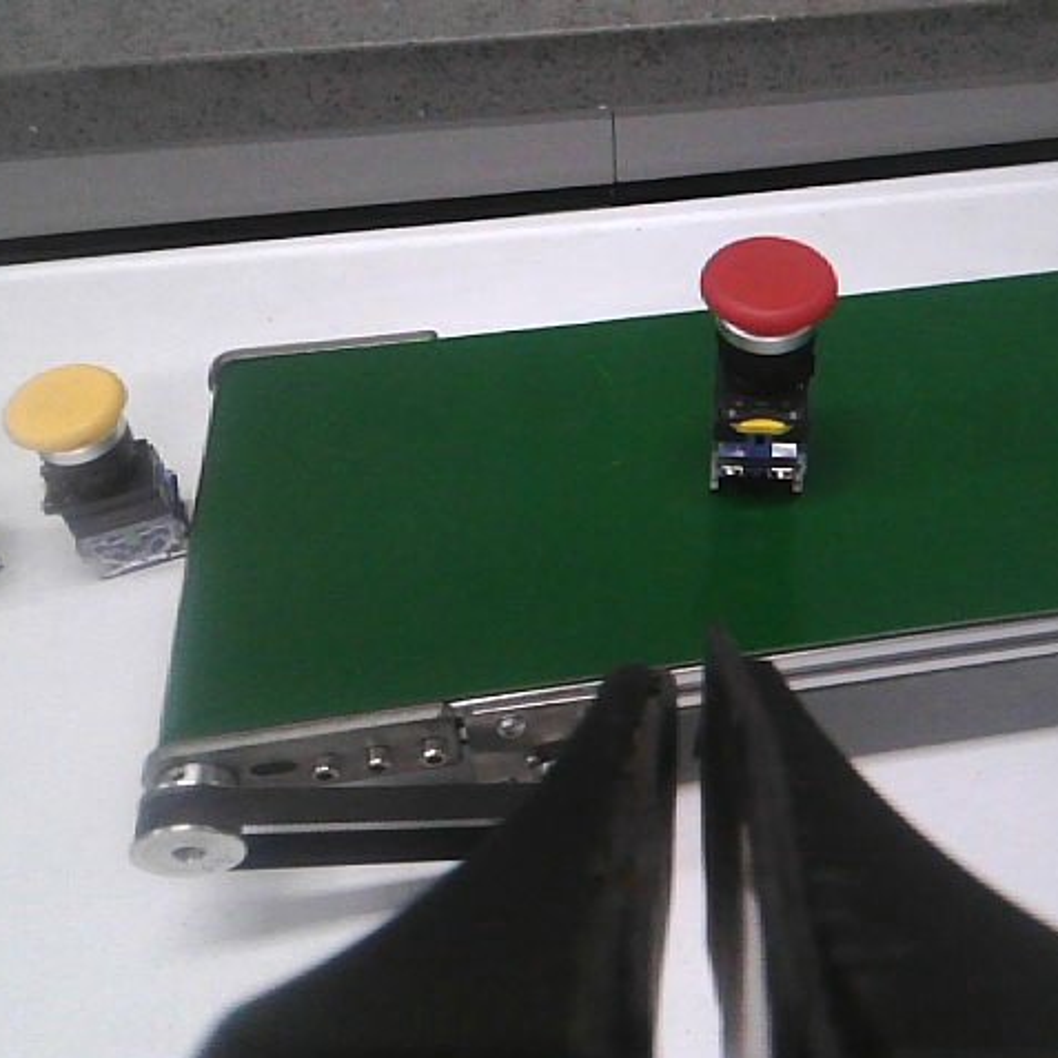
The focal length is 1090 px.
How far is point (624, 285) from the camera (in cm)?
52.3
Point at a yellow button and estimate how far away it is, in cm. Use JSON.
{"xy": [69, 409], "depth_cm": 36.6}
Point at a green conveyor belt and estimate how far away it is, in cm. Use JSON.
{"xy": [444, 520], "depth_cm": 34.1}
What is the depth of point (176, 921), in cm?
32.7
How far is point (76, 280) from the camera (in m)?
0.52
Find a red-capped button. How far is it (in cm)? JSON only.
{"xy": [768, 287], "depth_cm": 30.1}
